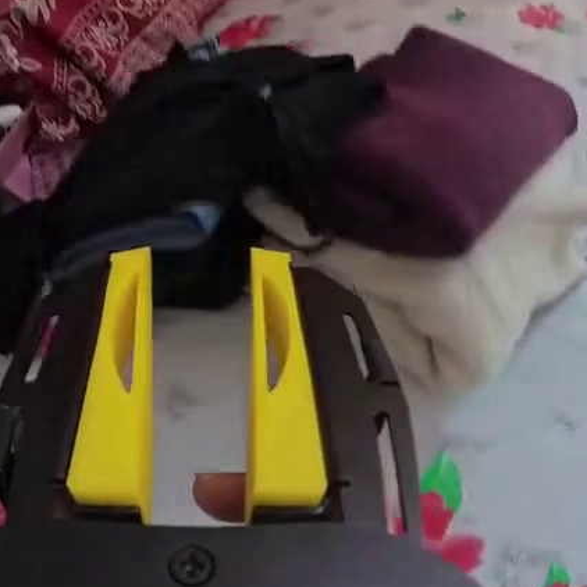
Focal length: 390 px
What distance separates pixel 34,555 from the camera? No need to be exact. 4 cm.
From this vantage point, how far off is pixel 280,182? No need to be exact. 32 cm.
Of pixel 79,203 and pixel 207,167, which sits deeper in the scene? Pixel 79,203.
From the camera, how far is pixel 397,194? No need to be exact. 24 cm.
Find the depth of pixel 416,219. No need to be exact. 24 cm.
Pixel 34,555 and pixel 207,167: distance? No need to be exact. 27 cm.
